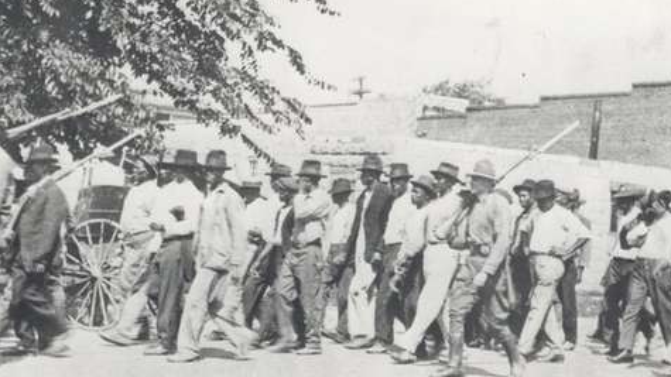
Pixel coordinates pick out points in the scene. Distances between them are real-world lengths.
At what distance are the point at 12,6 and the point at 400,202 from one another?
467cm

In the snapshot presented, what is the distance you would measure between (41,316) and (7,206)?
0.92 meters

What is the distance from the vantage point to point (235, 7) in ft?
39.0

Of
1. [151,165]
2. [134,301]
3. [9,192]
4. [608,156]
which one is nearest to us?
[9,192]

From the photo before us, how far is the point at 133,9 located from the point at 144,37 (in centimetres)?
40

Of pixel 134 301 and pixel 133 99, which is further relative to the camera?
pixel 133 99

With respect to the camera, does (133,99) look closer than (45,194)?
No

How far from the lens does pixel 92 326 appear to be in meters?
10.4

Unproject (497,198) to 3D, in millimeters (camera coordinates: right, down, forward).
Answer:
(1385, 83, 9171)

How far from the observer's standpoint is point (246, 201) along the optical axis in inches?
427

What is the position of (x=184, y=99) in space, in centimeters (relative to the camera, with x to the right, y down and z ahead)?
(-174, -102, 1221)

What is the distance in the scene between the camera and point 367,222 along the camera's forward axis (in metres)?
11.0

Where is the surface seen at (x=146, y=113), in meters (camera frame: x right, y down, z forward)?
(-2.11, -0.83, 11.80)

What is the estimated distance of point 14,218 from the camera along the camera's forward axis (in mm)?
8439

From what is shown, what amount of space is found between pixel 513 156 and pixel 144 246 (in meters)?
13.1

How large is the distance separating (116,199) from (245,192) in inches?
64.7

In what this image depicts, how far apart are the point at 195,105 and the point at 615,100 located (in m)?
29.7

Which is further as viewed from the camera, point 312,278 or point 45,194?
point 312,278

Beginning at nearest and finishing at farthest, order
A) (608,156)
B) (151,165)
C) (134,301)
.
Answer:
(134,301) < (151,165) < (608,156)

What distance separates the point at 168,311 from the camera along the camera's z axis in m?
9.16

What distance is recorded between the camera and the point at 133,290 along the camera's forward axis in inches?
387

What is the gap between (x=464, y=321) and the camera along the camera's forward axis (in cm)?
913

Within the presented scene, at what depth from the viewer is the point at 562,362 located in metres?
10.8
